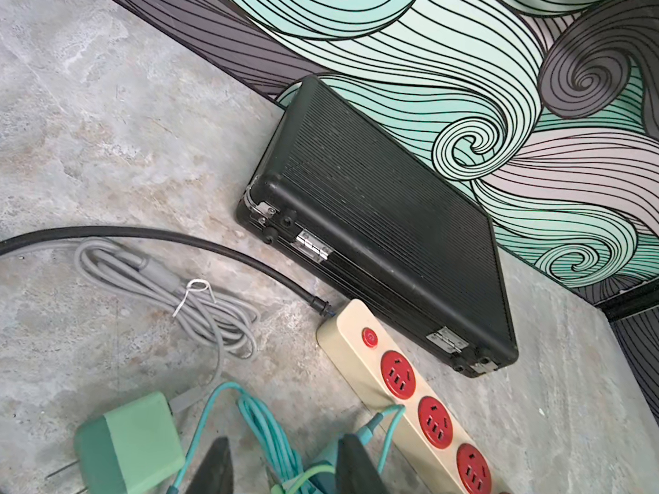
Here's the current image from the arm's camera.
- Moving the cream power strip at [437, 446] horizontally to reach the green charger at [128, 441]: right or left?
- Left
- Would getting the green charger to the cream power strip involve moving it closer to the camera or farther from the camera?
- Farther
